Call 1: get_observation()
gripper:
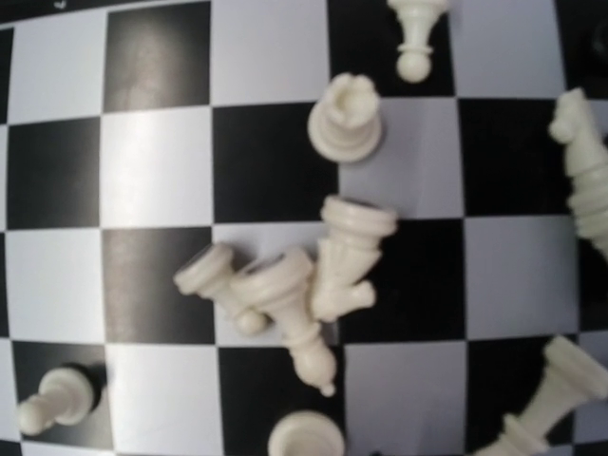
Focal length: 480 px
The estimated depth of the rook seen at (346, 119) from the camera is 3.8 inches.
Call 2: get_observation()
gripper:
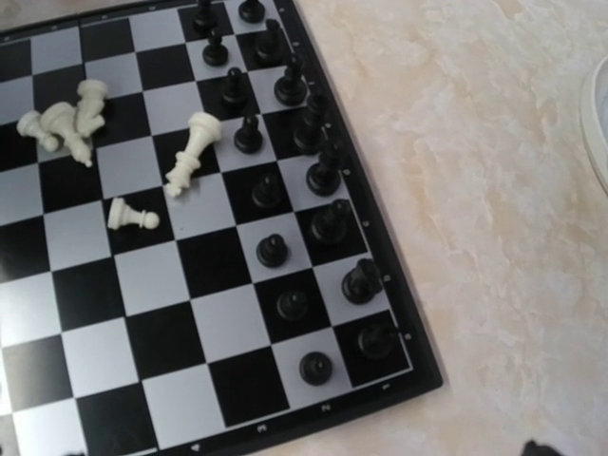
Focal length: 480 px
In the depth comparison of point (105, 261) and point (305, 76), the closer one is point (105, 261).
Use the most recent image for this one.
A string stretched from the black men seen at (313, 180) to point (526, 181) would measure 6.1 inches.
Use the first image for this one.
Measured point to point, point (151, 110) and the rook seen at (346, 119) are 2.3 inches apart.
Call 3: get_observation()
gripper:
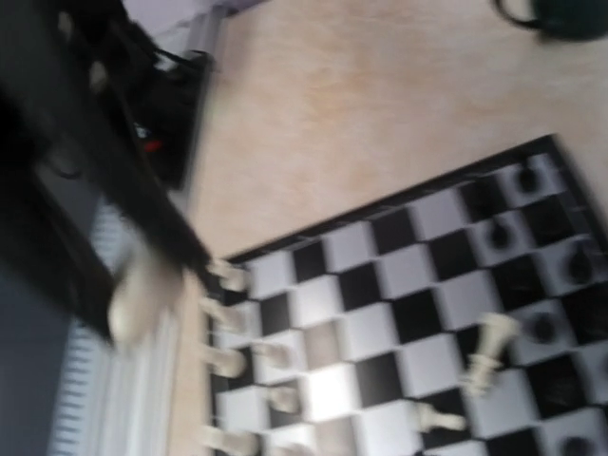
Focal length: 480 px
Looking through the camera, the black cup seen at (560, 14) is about 13.0 inches away.
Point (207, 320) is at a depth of 14.2 inches.
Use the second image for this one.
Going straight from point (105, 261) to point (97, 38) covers 5.8 inches.
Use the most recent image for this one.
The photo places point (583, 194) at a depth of 10.7 inches.
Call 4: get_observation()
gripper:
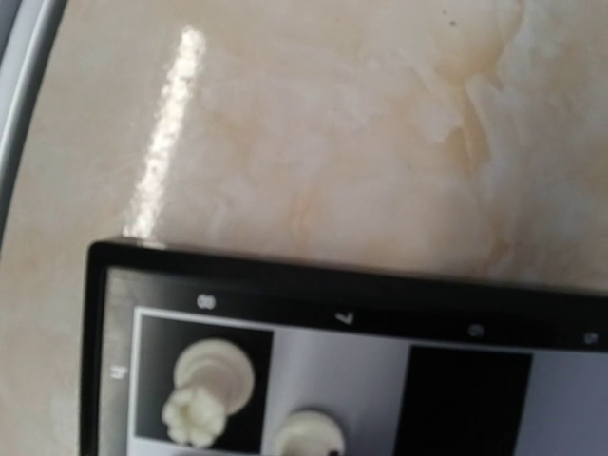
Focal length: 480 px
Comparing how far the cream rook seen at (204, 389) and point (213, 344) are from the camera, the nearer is the cream rook seen at (204, 389).
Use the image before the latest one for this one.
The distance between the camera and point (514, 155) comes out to 12.1 inches.
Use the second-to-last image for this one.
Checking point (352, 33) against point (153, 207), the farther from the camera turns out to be point (352, 33).
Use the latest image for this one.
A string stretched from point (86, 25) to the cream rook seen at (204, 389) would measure 4.1 inches.
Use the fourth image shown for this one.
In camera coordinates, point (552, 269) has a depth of 4.9 inches.
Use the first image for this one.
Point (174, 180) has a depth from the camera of 4.9 inches.
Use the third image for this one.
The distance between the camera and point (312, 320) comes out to 12.5 inches.
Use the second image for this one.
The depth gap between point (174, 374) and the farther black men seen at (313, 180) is 1.5 inches.
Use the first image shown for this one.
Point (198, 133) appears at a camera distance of 4.9 inches.
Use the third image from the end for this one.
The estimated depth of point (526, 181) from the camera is 12.0 inches.
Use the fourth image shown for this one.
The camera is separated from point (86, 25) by 4.8 inches.
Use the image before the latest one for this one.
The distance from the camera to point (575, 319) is 9.5 inches.
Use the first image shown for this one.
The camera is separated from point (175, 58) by 5.0 inches.
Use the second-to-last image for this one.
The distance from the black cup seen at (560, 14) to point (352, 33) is 8.2 inches.
